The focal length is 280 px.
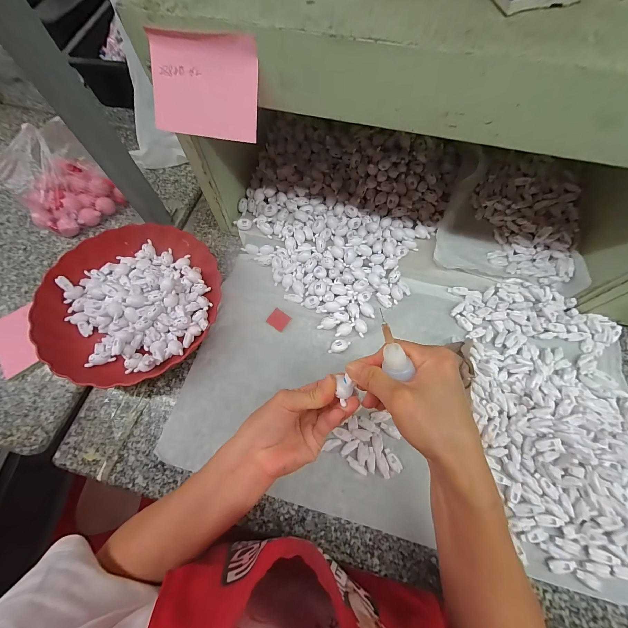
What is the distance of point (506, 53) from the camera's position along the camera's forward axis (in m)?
0.196

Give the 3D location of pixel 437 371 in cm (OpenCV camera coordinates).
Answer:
(8.9, 4.1, 19.8)

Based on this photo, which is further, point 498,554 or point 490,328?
point 490,328

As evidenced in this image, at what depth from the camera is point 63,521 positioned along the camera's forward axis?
556 mm

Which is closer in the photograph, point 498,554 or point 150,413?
point 498,554

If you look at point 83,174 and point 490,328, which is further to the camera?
point 83,174

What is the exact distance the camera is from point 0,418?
0.366m

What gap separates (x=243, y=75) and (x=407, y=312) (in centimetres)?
34.7

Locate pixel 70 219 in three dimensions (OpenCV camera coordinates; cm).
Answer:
(-40.8, -15.9, 46.2)

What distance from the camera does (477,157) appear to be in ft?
1.524

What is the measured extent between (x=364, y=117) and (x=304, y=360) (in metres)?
0.296

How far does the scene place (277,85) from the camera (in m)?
0.247

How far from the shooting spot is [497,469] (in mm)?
340

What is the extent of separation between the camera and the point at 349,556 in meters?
0.313

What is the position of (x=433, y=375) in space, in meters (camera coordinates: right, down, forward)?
(0.085, 0.044, 0.197)

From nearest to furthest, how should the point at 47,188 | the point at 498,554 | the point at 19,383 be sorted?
the point at 498,554, the point at 19,383, the point at 47,188

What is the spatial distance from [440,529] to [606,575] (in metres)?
0.253

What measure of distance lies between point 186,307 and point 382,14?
0.382 metres

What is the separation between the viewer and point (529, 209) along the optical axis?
0.455 metres

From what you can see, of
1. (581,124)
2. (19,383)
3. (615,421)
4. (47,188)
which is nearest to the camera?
(581,124)

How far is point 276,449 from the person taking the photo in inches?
9.34

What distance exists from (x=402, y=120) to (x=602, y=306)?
399mm

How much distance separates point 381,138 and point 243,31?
322 millimetres
